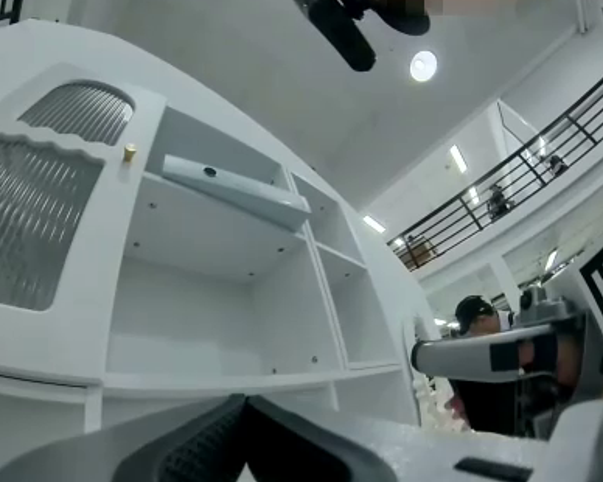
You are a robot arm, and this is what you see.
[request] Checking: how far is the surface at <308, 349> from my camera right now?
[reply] 473 mm
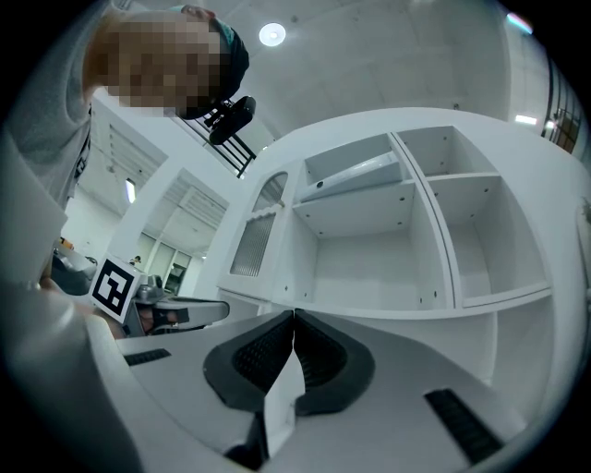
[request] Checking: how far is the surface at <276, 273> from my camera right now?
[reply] 384 mm
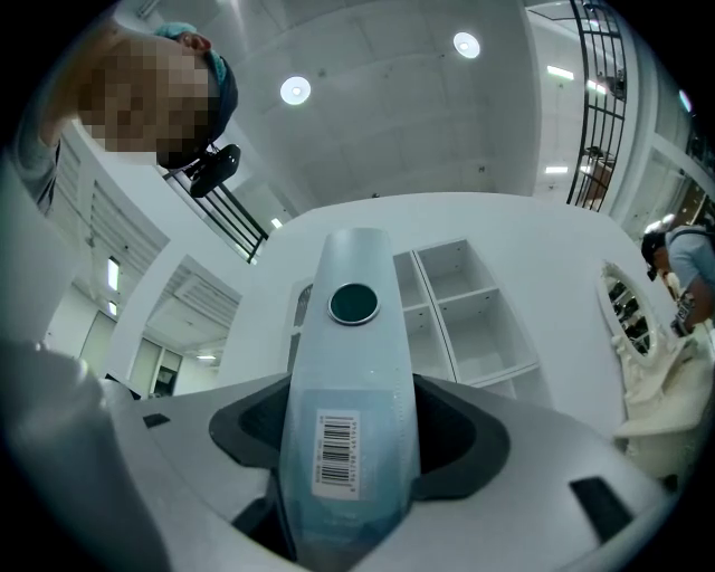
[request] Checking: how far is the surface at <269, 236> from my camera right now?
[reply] 2394 mm
